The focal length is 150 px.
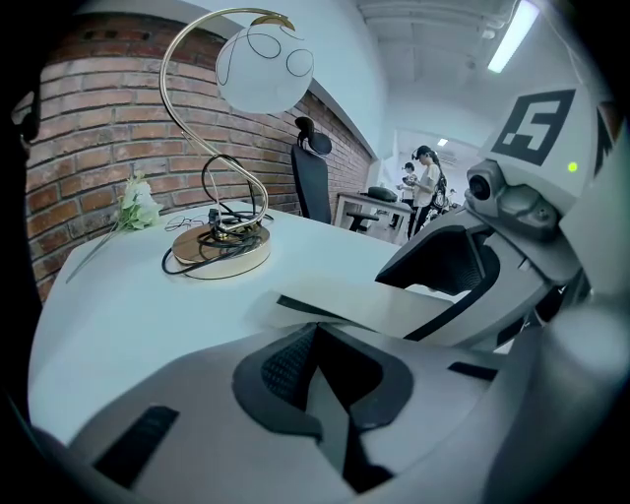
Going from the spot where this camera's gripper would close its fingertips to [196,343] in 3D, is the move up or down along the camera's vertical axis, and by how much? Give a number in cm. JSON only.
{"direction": "down", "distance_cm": 2.1}

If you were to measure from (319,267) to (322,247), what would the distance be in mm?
69

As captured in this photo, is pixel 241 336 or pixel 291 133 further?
pixel 291 133

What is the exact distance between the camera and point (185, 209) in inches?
16.84

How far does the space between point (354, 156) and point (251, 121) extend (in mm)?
1605

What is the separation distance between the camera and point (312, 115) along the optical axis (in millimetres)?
823

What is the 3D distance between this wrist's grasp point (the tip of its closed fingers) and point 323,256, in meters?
0.143

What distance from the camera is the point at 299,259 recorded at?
0.748ft

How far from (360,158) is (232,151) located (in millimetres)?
2019

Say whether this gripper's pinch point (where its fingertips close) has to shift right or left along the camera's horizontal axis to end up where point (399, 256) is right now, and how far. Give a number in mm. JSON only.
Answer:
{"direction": "right", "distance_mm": 72}

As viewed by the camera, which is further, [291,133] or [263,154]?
[291,133]

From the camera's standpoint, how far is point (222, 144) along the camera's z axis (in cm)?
45.9

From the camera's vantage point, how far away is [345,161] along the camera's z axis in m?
1.533

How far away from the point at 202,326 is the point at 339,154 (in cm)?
165.9

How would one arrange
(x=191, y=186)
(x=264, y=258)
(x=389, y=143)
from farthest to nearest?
(x=389, y=143)
(x=191, y=186)
(x=264, y=258)

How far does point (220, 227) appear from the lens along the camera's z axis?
18.9cm

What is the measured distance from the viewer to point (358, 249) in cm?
29.0

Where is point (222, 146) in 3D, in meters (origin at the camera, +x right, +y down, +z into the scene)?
(-0.384, -0.420, 0.462)

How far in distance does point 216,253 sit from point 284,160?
83.5 cm

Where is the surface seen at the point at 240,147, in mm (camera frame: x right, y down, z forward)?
(-342, -455, 531)

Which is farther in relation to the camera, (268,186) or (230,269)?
(268,186)

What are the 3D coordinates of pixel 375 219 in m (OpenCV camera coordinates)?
(0.429, -0.235, 1.057)

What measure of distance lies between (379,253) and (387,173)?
3.830 metres

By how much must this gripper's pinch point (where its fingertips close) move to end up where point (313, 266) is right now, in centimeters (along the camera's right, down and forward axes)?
(-1.5, -3.0, 10.6)

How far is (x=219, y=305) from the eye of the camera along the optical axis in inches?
4.97

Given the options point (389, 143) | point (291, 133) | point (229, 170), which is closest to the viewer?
point (229, 170)

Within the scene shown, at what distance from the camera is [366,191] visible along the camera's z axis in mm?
2773
